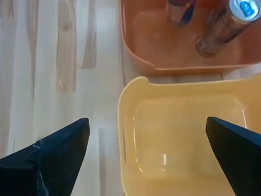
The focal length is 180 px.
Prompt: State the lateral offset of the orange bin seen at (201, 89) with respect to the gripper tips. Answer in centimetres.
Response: 11.2 right

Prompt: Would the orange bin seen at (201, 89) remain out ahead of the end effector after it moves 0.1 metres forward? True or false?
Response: true

